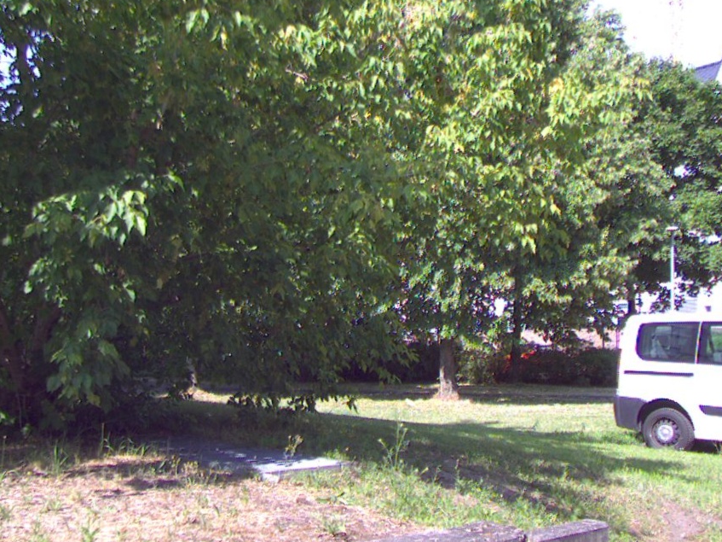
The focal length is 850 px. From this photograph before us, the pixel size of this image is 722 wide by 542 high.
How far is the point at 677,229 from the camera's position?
1012 inches

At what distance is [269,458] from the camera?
5.14 m

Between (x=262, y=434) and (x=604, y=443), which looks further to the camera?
(x=604, y=443)

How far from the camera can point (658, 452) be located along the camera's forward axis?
10.6m

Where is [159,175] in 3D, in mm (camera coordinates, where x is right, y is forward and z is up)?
(-1085, 4490, 496)

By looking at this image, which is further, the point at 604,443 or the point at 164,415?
the point at 604,443

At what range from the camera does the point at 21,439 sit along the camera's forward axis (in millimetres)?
5898

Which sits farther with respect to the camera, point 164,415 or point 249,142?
point 164,415

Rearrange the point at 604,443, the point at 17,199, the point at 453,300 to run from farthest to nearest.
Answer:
1. the point at 453,300
2. the point at 604,443
3. the point at 17,199

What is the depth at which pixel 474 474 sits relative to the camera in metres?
6.34

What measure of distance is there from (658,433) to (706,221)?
16674 millimetres

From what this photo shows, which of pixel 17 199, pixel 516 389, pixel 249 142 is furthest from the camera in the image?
pixel 516 389

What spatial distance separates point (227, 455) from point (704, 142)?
26.5 metres

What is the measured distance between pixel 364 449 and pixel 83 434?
87.1 inches

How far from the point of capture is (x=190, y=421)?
6.80 meters

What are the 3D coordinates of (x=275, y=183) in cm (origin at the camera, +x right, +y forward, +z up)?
(-50, 485, 48)

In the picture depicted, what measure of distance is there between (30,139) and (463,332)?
48.8 feet

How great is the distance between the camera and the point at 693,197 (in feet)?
94.3

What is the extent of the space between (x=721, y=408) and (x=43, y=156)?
31.7ft

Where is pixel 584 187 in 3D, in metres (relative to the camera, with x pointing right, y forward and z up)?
(4.72, 19.73, 1.69)

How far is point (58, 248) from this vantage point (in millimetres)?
4282

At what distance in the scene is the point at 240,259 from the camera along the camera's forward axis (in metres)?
5.46

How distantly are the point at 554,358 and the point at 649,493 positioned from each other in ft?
72.5
